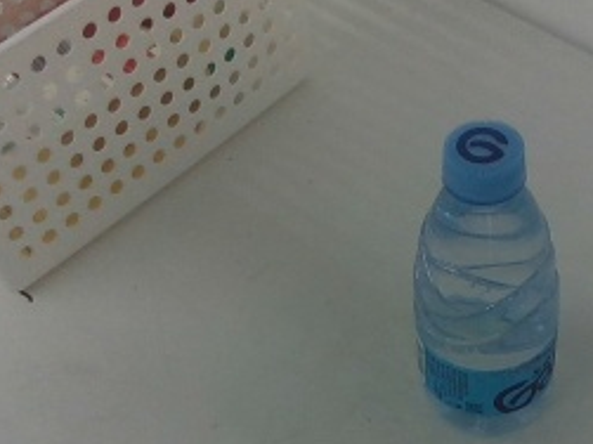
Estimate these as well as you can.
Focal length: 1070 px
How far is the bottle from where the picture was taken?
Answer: 44.0 cm.
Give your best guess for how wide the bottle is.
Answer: Around 6.1 cm, I'd say.
